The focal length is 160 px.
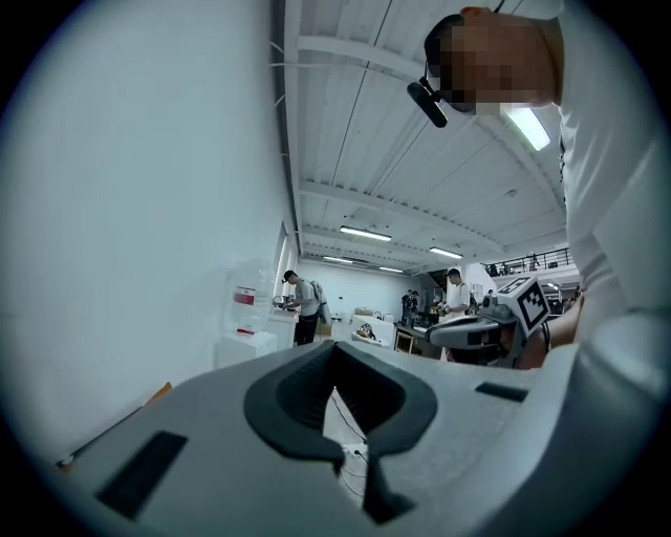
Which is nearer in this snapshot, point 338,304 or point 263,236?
point 263,236

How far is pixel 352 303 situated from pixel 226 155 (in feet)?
14.077

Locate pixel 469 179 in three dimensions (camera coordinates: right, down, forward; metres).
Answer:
(1.673, -1.088, 1.493)

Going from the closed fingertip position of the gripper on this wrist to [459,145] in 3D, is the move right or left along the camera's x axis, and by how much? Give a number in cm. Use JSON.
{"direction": "right", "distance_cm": 123.3}

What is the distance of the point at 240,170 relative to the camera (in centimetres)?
82.3

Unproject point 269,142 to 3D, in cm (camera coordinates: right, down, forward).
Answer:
(-57.1, -107.2, 109.9)

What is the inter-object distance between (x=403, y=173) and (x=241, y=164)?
1755mm

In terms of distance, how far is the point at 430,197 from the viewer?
2.030 metres

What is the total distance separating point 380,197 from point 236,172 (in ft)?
6.657

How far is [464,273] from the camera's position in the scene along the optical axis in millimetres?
3985

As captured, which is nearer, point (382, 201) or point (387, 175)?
point (387, 175)

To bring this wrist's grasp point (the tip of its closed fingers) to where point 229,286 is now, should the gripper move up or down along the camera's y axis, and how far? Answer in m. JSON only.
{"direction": "down", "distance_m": 0.089}

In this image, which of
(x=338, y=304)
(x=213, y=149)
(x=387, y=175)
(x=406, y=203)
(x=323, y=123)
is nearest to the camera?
(x=213, y=149)

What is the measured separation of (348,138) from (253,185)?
3.472 ft

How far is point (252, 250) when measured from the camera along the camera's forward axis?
1304 mm

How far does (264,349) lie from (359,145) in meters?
2.004

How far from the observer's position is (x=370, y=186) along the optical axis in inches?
80.32

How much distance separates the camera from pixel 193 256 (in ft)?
1.907

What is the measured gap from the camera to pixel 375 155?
1520 millimetres

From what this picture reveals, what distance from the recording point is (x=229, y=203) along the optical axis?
0.804 m

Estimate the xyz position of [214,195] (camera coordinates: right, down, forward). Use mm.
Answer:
(-618, -359, 647)

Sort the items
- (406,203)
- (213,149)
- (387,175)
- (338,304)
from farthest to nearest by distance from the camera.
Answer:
(338,304) → (406,203) → (387,175) → (213,149)

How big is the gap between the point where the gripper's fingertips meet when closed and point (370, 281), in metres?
4.635

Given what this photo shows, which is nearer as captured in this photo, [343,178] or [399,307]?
[343,178]

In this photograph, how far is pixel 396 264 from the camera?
4.333 m

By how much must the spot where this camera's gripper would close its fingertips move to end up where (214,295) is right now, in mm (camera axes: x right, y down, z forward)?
(-723, 118, 677)

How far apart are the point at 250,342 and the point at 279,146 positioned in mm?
1799
